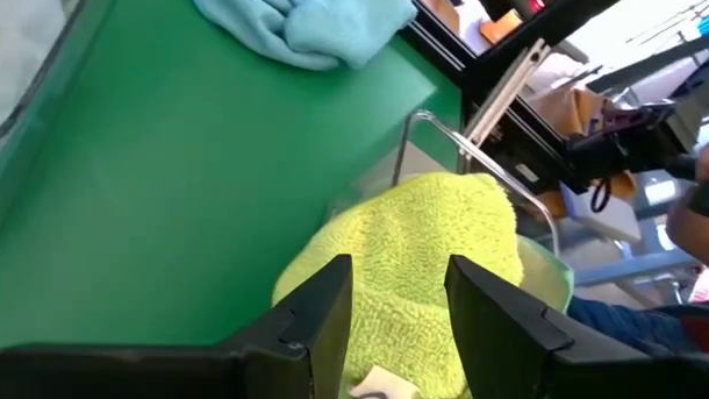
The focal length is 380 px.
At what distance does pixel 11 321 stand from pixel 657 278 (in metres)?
2.317

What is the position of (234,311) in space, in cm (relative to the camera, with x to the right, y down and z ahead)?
(-7.1, 6.6, 21.9)

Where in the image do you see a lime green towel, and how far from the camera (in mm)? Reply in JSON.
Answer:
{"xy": [431, 261], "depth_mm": 162}

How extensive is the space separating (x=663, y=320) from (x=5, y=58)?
0.810 metres

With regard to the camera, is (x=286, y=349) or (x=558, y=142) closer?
(x=286, y=349)

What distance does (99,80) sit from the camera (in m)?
0.223

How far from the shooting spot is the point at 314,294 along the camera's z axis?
0.077m

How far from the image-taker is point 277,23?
29.5 centimetres

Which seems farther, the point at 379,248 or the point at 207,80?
the point at 207,80

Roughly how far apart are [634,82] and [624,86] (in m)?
0.024

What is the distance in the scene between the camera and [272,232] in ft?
0.832

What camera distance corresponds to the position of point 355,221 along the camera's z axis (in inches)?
6.48

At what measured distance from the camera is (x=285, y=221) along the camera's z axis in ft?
0.861

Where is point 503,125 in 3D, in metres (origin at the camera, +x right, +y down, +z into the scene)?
(0.210, -0.104, 0.530)

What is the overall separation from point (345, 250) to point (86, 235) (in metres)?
0.137

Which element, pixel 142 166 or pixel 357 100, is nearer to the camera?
pixel 142 166

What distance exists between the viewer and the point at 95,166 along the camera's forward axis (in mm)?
204

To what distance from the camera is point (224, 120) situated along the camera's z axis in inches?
10.39
